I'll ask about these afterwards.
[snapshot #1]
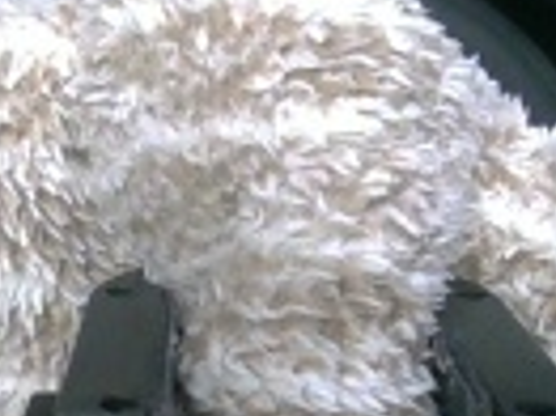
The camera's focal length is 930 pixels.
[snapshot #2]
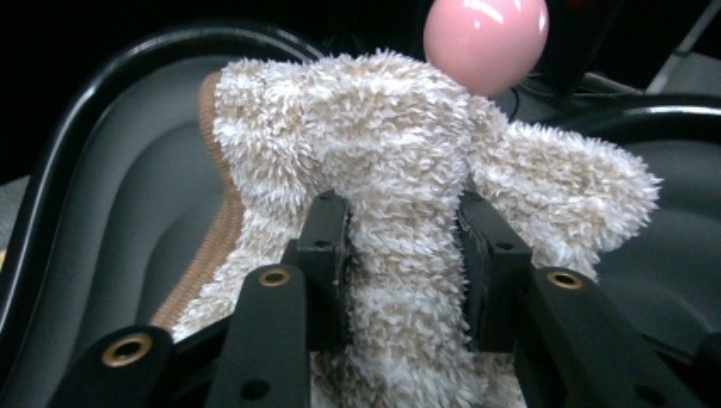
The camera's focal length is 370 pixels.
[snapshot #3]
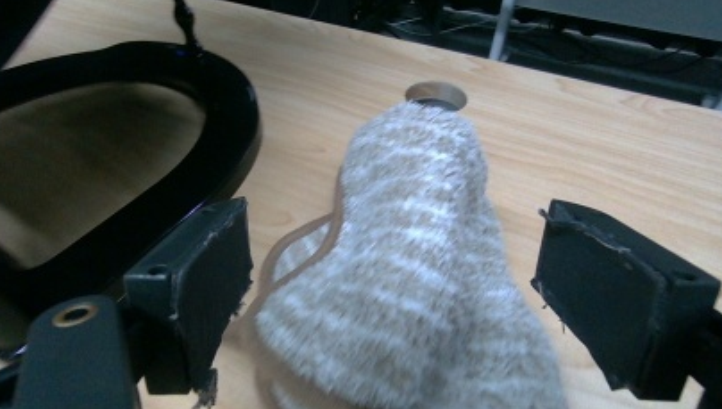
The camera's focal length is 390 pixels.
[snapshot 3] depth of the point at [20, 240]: 0.214m
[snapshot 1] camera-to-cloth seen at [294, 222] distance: 0.100m
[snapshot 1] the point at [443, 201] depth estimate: 0.108m
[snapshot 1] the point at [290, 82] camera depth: 0.117m
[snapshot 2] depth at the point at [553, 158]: 0.126m
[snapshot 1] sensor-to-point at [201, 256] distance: 0.104m
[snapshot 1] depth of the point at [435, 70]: 0.124m
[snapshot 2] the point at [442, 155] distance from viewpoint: 0.110m
